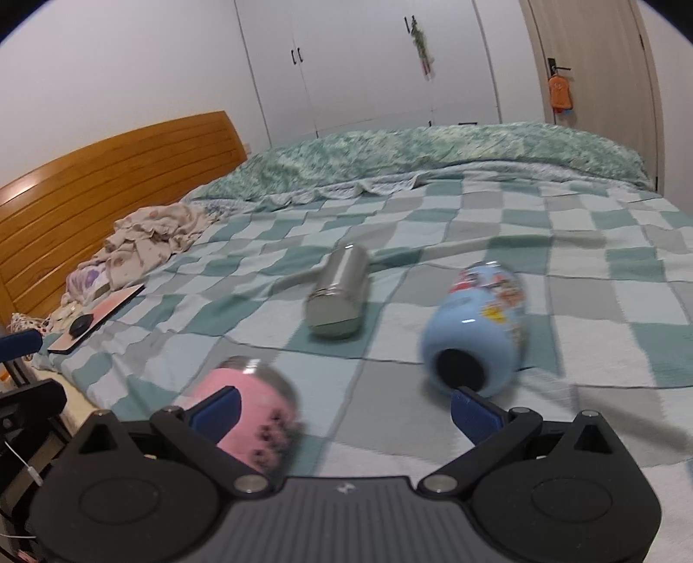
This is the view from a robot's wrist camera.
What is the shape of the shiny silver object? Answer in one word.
Cylindrical
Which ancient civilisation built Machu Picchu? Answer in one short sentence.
The Inca built Machu Picchu.
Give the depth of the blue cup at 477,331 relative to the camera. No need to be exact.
210 mm
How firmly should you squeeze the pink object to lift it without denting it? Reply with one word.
Gently
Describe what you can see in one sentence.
A gripper with two blue-tipped fingers faces a bed with a green, grey and white checked sheet, where a pink, a silver and a blue container are lying on their sides, with white cupboards and a door behind.
